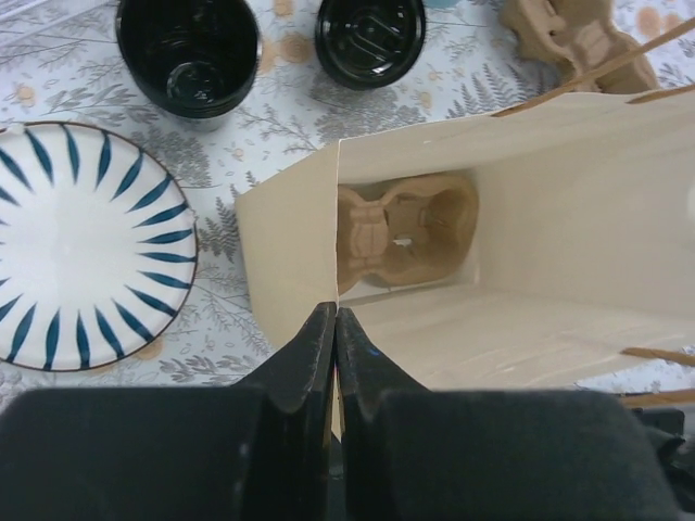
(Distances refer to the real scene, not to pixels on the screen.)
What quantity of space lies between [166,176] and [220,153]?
0.178ft

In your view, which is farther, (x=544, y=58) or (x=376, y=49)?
(x=544, y=58)

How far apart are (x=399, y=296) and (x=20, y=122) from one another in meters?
0.360

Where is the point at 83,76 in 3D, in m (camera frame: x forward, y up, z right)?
(0.357, 0.159, -0.217)

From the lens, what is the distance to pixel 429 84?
1.466 ft

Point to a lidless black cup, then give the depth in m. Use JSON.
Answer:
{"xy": [188, 48], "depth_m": 0.333}

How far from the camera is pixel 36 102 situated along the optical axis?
34.8cm

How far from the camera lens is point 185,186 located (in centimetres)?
38.4

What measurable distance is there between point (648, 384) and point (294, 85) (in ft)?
1.895

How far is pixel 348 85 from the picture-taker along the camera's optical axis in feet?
1.204

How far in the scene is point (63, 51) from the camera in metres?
0.352

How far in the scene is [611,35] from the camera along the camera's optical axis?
0.442m

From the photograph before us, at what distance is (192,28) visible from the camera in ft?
1.020

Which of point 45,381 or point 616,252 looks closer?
point 616,252

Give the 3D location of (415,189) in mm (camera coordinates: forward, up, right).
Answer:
(379, 67, 68)

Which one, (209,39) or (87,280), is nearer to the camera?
(209,39)

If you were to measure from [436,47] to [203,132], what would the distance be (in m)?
0.258

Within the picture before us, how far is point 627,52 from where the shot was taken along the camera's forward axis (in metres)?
0.447
